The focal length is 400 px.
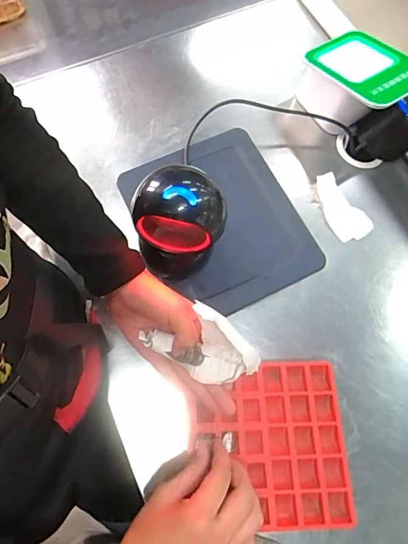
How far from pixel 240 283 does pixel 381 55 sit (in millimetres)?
361

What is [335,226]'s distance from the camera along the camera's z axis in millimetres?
524

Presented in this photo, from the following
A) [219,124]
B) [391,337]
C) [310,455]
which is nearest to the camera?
[310,455]

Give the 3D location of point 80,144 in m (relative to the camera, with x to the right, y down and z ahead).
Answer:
(-0.174, -0.183, 0.528)

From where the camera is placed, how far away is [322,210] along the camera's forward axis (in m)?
0.526

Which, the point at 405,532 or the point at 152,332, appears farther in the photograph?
the point at 405,532

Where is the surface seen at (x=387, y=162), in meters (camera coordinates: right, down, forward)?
(0.255, -0.158, 0.551)

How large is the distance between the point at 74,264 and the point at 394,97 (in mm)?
408

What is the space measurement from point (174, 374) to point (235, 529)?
0.427 ft

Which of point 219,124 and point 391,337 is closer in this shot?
point 391,337

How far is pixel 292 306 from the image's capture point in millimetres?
500

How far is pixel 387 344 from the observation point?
497 millimetres

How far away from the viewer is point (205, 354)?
0.408m

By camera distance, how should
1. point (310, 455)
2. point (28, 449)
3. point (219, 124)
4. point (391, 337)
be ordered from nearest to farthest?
point (28, 449) < point (310, 455) < point (391, 337) < point (219, 124)

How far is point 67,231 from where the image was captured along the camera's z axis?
0.370 meters

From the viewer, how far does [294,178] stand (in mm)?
547

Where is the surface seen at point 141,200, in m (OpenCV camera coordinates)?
(-0.062, -0.073, 0.380)

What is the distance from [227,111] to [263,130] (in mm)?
59

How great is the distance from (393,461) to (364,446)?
0.104 feet

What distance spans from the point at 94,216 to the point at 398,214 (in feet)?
1.313

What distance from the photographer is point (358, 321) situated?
49.9 cm

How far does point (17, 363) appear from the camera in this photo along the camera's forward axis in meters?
0.317

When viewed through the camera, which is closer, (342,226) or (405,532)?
(405,532)
